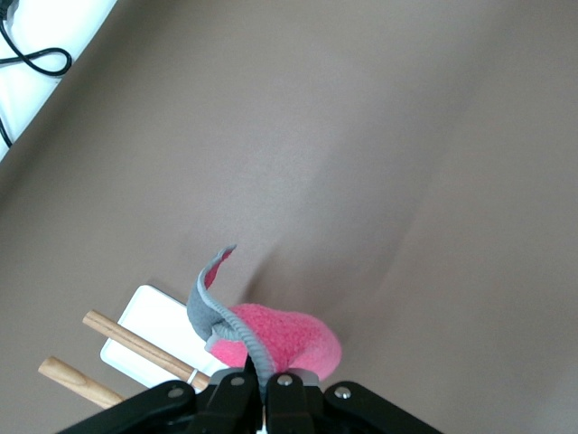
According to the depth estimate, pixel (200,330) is twenty-one centimetres from the camera.
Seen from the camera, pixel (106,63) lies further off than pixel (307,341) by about thirty centimetres.
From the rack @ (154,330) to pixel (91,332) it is eight centimetres.
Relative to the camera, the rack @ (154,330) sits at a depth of forty-three centimetres.
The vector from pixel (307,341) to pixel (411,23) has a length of forty-seven centimetres.
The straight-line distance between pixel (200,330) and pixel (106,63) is forty-one centimetres.
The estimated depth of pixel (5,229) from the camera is forty-four centimetres.
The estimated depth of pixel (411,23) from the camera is forty-seven centimetres.
